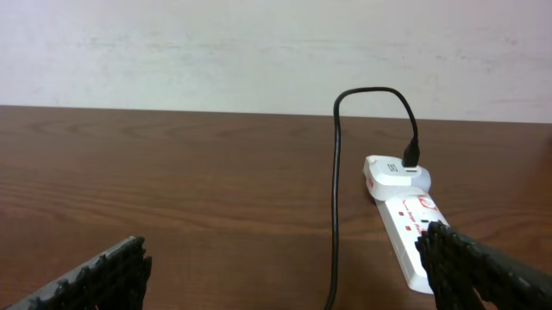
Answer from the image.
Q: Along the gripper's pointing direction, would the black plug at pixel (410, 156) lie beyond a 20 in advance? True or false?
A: false
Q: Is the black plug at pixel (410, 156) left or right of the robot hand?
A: right
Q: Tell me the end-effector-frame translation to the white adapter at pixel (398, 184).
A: 5.6 in right, 3.7 in down, 8.1 in forward
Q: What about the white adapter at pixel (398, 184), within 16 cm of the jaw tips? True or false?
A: false
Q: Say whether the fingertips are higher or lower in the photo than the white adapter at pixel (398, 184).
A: lower
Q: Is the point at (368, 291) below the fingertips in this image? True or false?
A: true
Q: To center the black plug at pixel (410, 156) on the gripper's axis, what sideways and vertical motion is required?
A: 6.4 in right, 2.7 in down
